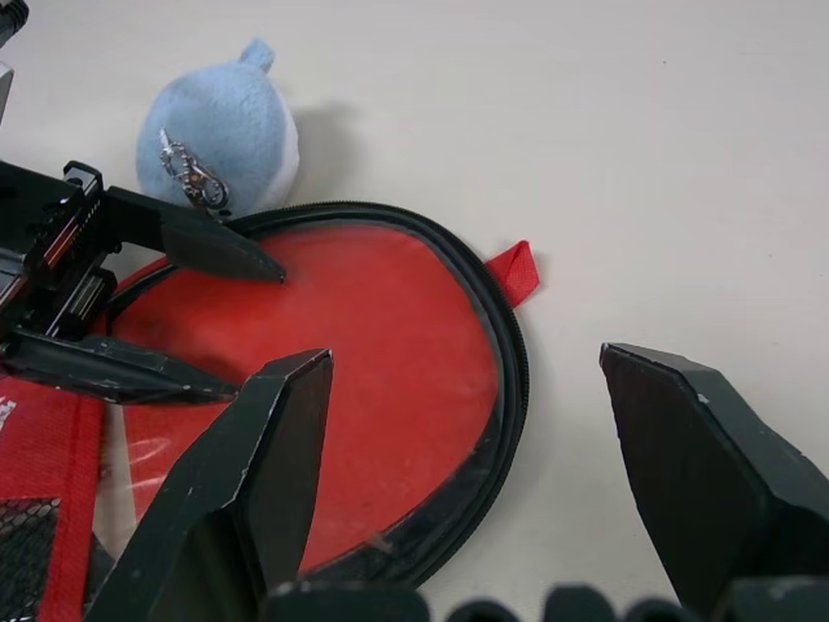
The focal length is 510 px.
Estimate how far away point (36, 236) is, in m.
0.165
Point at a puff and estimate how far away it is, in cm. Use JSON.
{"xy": [222, 127], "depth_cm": 21.1}
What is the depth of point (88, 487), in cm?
17.3
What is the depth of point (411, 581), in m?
0.147
